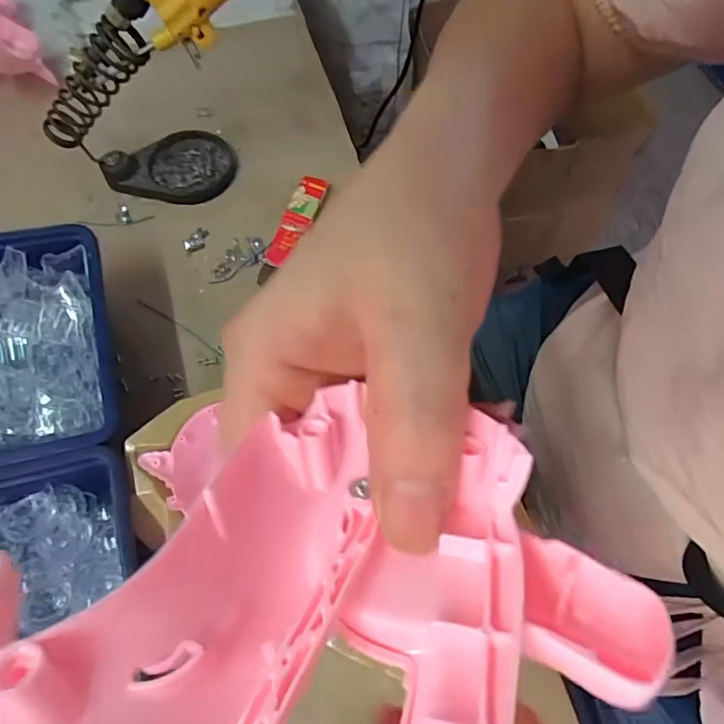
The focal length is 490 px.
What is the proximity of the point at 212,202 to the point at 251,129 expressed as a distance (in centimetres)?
7.9

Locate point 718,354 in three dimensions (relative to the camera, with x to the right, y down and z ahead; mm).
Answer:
(141, -3, 195)

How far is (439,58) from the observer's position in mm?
256

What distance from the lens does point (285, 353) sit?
11.0 centimetres

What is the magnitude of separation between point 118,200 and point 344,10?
0.528 metres

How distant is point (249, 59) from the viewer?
439 millimetres

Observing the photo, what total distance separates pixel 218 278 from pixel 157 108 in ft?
0.606

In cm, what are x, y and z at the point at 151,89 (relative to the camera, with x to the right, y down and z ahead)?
(-17.5, -22.5, 41.7)

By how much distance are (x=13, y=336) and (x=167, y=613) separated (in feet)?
0.871

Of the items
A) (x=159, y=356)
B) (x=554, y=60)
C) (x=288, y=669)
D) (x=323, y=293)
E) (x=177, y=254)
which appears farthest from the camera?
(x=177, y=254)

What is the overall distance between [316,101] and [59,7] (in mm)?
272

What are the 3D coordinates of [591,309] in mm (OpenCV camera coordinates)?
(152, -34, 329)

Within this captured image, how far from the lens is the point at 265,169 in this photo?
392mm

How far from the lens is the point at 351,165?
397mm

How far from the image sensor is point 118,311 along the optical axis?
330 mm

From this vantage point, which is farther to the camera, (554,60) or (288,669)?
(554,60)

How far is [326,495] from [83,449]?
0.174m

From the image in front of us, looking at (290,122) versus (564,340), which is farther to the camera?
(290,122)

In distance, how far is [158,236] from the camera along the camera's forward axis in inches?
14.39

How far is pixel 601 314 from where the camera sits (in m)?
0.324

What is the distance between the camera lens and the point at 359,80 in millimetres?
799

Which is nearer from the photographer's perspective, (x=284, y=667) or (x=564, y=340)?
(x=284, y=667)

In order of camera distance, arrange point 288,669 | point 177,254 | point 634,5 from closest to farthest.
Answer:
point 288,669 < point 634,5 < point 177,254
